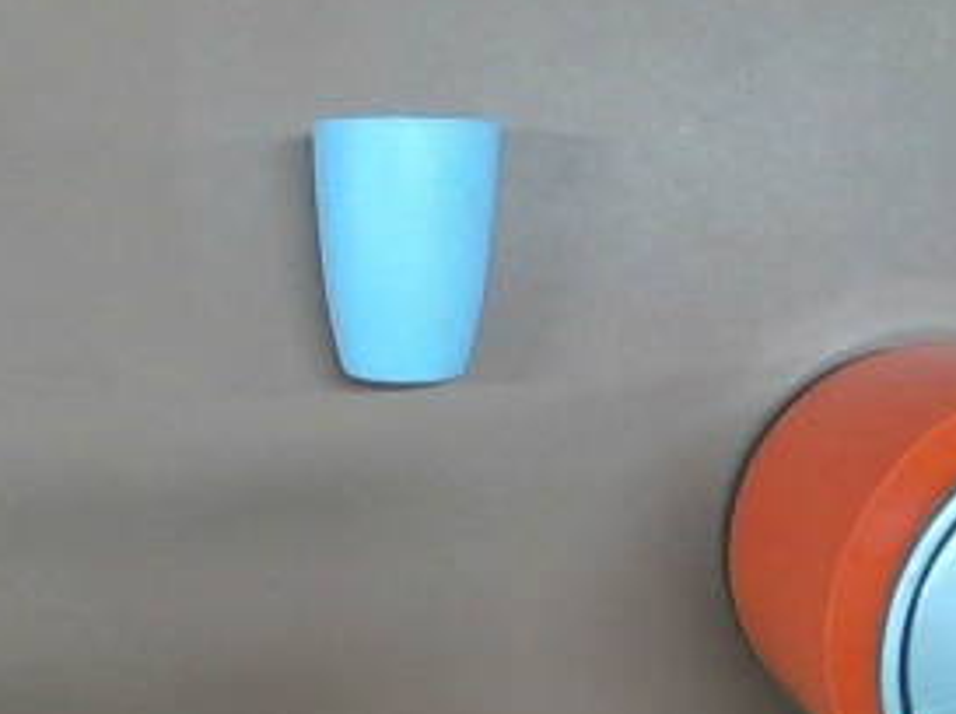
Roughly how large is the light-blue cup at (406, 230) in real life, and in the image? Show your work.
Real span ≈ 10.7 cm
Opposite edges: (406, 117), (406, 383)
Span in the image = 383 - 117 = 266 px
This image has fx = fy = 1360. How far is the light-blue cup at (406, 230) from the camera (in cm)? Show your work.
Distance = focal length * real span / span in the image = 1360 * 10.7 / 266 = 54.7 cm
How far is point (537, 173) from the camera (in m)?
0.60
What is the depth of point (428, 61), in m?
0.59
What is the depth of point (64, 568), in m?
0.63
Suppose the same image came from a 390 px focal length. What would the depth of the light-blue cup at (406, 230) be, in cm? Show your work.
Distance = focal length * real span / span in the image = 390 * 10.7 / 266 = 15.7 cm
